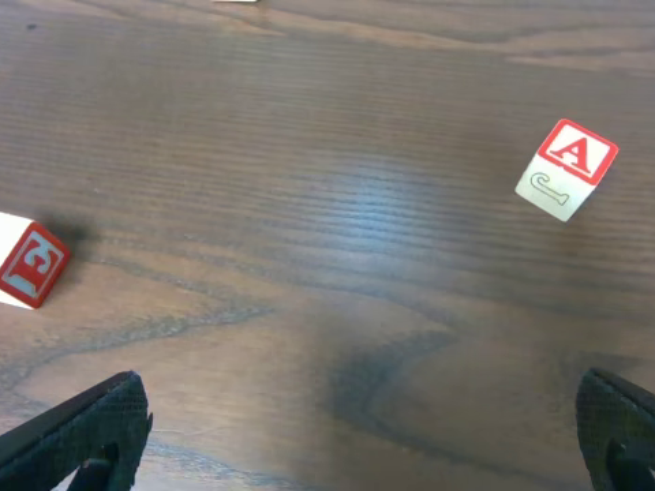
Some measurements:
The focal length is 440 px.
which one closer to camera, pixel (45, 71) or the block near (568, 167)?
the block near (568, 167)

